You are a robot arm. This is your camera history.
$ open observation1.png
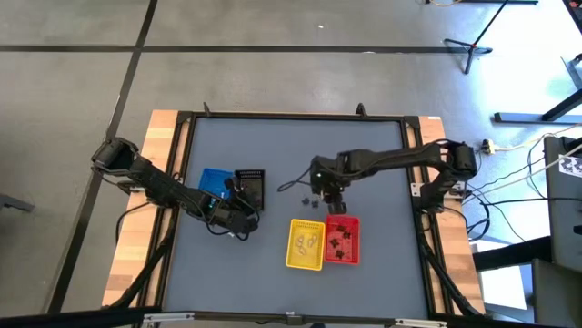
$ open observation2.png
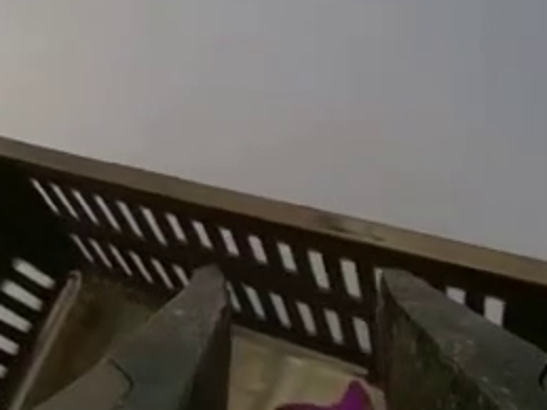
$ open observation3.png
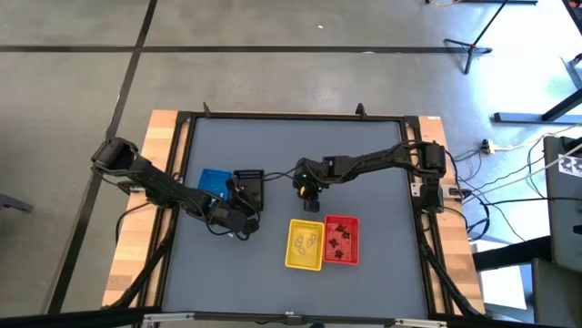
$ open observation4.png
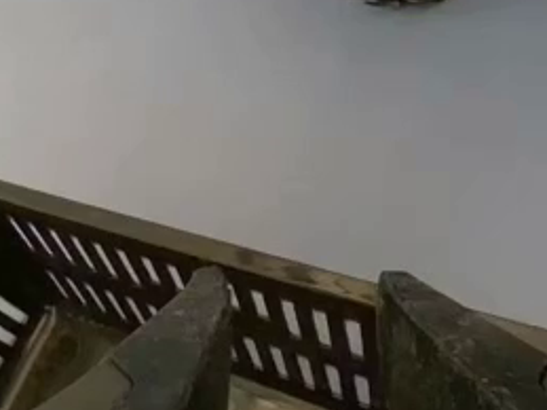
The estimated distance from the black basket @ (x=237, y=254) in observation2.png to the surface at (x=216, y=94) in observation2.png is 90 mm.
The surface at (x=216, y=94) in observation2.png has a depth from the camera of 227 mm.
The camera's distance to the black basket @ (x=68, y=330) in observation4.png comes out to 196 mm.
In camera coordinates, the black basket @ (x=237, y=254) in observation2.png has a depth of 152 mm.
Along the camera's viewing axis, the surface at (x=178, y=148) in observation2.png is 220 mm out.
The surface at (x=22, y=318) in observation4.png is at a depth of 193 mm.
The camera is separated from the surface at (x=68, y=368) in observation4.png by 191 mm.
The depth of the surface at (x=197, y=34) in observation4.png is 251 mm.
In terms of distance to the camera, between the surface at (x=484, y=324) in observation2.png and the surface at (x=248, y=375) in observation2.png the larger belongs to the surface at (x=248, y=375) in observation2.png.
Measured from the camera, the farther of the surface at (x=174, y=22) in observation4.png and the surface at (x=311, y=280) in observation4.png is the surface at (x=174, y=22) in observation4.png.
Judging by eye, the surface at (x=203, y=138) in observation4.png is 226 mm from the camera.
